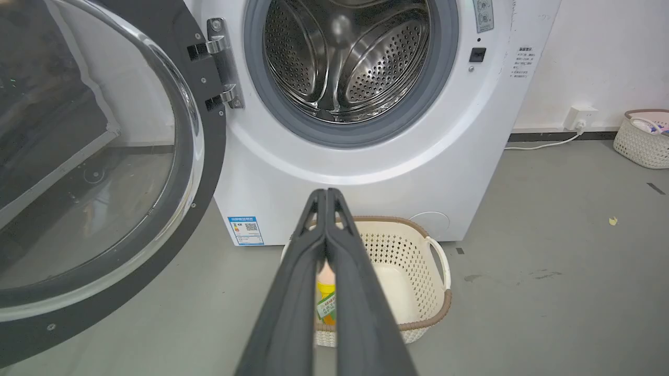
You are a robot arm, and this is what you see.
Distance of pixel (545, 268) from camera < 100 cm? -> yep
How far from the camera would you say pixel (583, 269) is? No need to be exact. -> 61 cm
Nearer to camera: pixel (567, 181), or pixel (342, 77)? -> pixel (342, 77)
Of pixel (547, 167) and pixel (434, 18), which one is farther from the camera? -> pixel (547, 167)
